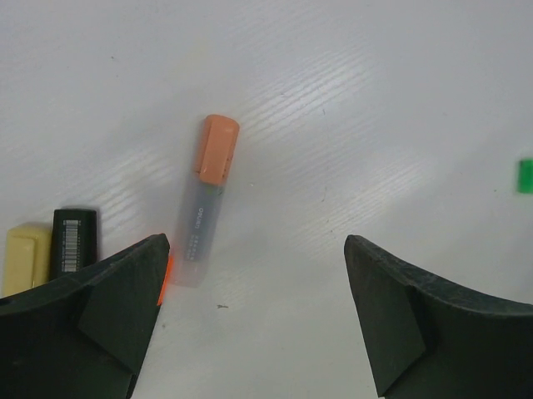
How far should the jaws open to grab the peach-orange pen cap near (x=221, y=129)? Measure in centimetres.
2.2 centimetres
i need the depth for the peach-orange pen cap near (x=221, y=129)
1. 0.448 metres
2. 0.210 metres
2. 0.210 metres
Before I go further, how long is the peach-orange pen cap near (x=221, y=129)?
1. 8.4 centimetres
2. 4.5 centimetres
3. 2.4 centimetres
2. 4.5 centimetres
